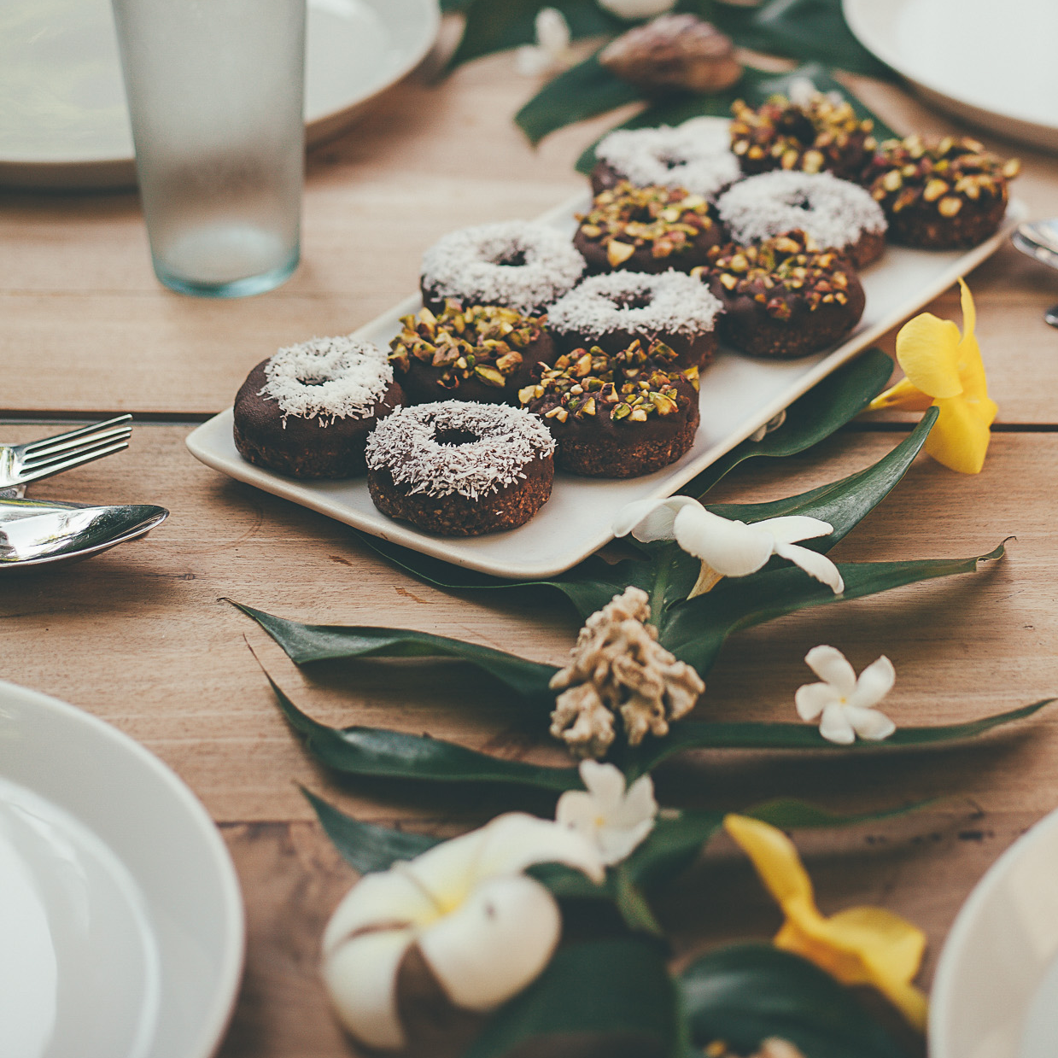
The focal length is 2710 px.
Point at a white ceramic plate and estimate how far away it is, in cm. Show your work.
Location: (584, 495)
Edge pixels: (209, 464), (1008, 230)
Span in the image = sqrt((1008 - 209)**2 + (464 - 230)**2) = 833 px
Actual span ~ 25.2 cm
Depth = focal length * actual span / span in the image = 2710 * 25.2 / 833 = 82.0 cm
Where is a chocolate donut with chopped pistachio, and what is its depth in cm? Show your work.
Location: (615, 411)
Edge pixels: (523, 403), (697, 419)
Span in the image = sqrt((697 - 523)**2 + (419 - 403)**2) = 175 px
Actual span ~ 5.2 cm
Depth = focal length * actual span / span in the image = 2710 * 5.2 / 175 = 80.5 cm
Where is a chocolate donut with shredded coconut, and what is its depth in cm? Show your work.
Location: (461, 466)
Edge pixels: (367, 466), (553, 466)
Span in the image = 553 - 367 = 186 px
Actual span ~ 5.4 cm
Depth = focal length * actual span / span in the image = 2710 * 5.4 / 186 = 78.7 cm
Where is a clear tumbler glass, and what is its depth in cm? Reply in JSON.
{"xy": [216, 96], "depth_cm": 89.0}
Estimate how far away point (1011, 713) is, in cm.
73.1
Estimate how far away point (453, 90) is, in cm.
108.1
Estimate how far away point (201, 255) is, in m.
0.925
